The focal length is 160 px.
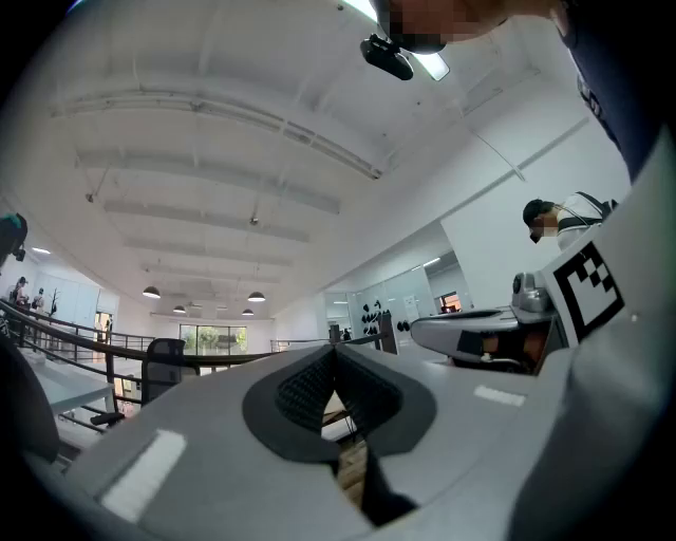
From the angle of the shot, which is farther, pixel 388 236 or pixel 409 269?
pixel 409 269

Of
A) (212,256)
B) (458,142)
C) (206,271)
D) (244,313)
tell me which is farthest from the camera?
(244,313)

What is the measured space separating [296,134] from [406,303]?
14.487 feet

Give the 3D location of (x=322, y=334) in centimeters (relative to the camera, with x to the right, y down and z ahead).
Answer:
(-35.2, 190.7, 437.5)

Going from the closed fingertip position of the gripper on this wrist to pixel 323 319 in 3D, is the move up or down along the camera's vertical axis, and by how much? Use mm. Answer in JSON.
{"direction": "down", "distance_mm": 1467}

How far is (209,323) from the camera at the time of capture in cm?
622.5

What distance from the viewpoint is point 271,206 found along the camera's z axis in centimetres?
332.6

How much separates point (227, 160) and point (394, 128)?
2.693m

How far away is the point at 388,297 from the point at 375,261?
91.70 inches

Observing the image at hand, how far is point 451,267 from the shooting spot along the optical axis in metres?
6.324

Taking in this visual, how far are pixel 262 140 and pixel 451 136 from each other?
8.919 ft

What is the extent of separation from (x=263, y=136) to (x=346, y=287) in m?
4.698

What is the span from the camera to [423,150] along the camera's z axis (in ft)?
6.179

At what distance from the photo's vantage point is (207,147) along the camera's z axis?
1.729m

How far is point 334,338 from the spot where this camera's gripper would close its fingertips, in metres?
3.479

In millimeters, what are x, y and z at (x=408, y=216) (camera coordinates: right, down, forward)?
(1027, -733, 2062)

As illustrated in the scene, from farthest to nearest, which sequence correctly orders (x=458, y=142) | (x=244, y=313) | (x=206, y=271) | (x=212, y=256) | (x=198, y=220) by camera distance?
(x=244, y=313) > (x=206, y=271) > (x=212, y=256) > (x=198, y=220) > (x=458, y=142)

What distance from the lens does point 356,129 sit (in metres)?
1.837

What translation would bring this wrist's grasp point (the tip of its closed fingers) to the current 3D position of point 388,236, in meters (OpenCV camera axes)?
(0.800, -0.541, 2.216)

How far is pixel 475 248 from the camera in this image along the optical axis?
1490 mm

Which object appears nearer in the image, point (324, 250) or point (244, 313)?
point (324, 250)

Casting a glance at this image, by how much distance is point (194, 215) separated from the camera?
9.847ft

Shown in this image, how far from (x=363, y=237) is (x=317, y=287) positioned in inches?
73.81

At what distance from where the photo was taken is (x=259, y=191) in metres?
2.603

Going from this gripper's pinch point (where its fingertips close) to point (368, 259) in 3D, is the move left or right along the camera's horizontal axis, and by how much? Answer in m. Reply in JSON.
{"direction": "right", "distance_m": 0.546}

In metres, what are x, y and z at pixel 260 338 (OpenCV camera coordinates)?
(-3.662, 3.470, 7.056)
